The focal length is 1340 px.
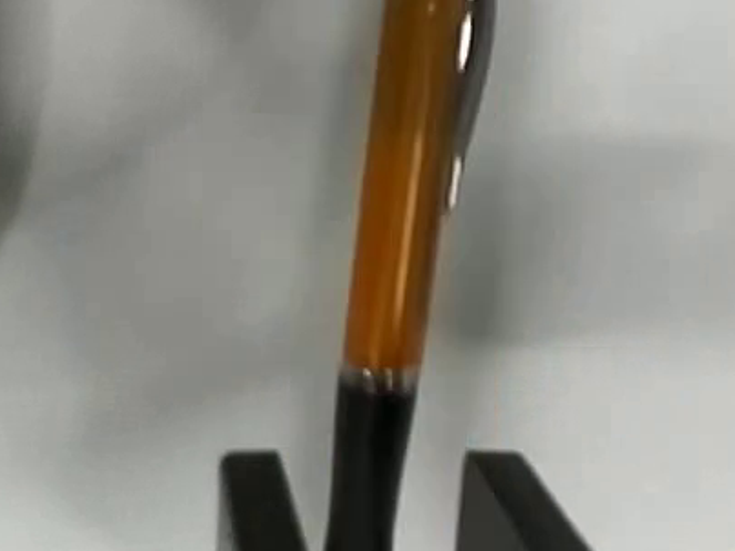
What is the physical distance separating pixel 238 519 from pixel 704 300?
11.1 centimetres

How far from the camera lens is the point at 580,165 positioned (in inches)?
8.83

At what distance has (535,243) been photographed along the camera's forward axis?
0.746 feet

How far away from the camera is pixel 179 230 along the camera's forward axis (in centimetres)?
22.3

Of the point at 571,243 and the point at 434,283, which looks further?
the point at 571,243

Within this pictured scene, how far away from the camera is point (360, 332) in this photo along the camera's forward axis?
0.205 meters

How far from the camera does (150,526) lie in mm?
236

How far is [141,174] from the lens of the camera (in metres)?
0.220

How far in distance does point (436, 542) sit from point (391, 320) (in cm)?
5.4

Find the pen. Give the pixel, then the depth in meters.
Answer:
[402, 172], 0.199 meters

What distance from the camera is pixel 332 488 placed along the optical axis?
0.704 feet

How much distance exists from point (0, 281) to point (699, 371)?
4.63 inches

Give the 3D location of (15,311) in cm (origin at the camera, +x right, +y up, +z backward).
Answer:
(-6.0, -0.6, -22.5)

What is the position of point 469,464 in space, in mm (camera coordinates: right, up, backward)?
(12, -23, -166)

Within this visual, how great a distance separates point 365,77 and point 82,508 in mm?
90

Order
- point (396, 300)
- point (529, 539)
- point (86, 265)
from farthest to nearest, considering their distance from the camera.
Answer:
1. point (86, 265)
2. point (396, 300)
3. point (529, 539)

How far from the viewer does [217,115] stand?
21.9 centimetres

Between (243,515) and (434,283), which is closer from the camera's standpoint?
(243,515)
